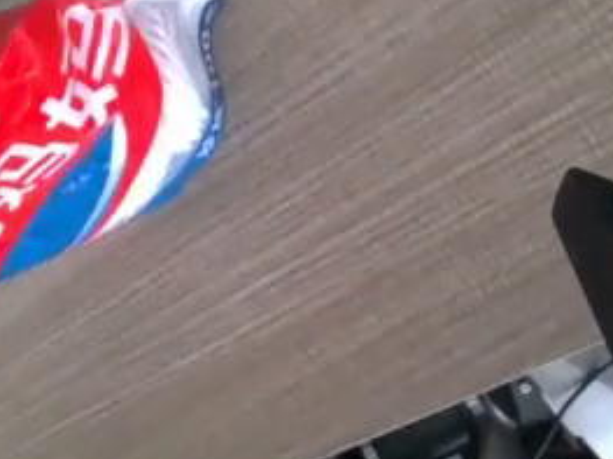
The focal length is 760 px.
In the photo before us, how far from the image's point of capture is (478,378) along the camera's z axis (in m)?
0.261

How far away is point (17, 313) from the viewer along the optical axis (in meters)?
0.293

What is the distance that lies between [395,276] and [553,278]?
0.047 metres

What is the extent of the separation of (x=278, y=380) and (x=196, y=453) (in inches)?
2.00

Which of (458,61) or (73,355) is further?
(73,355)

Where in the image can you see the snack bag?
(68, 115)

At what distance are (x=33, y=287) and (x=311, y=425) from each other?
0.391 feet

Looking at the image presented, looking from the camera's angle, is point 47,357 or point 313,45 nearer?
point 313,45

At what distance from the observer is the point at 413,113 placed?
0.233 metres

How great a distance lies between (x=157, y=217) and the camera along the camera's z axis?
0.264 m

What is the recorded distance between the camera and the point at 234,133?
9.70 inches

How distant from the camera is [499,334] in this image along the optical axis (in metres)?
0.253

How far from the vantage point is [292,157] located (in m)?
0.245

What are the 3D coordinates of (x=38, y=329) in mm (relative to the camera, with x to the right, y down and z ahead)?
(-107, 40, 293)

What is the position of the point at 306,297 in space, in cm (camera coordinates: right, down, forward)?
(-0.1, 2.3, 26.1)

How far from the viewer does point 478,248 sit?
0.244 m

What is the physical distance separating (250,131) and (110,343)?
0.103 metres
